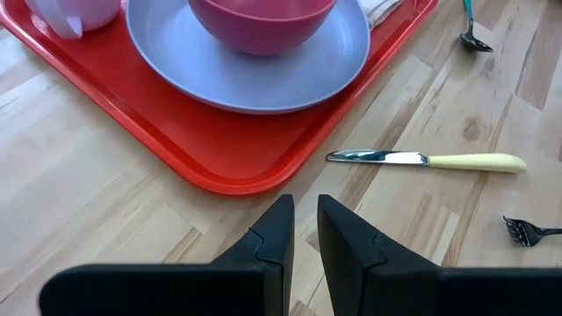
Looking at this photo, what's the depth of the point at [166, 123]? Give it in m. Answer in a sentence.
In this image, the depth of the point at [166, 123] is roughly 0.265 m.
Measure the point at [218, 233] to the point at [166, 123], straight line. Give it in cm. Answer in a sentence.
As the crow flies, the point at [218, 233] to the point at [166, 123] is 11.5 cm.
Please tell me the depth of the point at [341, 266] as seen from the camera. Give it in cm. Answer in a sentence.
The point at [341, 266] appears at a camera distance of 7.6 cm.
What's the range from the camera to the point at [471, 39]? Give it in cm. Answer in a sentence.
Along the camera's viewing axis, the point at [471, 39] is 38.5 cm out.
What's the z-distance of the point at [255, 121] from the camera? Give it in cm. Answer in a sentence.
The point at [255, 121] has a depth from the camera of 28.1 cm.
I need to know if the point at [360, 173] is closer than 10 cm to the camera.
no
